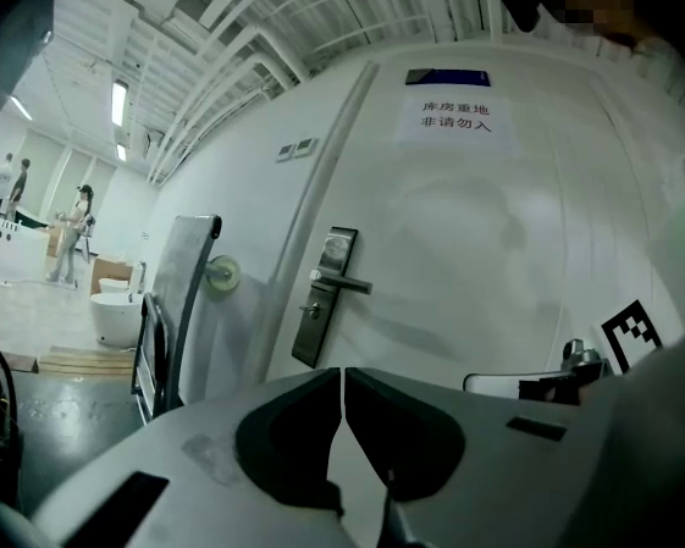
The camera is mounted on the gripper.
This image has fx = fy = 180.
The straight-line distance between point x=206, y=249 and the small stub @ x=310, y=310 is 0.362 meters.
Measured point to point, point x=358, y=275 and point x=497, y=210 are 0.315 meters apart.
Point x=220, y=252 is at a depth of 0.746 meters.
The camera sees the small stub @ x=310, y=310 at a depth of 0.409 meters.
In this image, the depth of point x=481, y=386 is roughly 0.140 meters.
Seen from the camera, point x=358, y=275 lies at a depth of 0.393 meters.
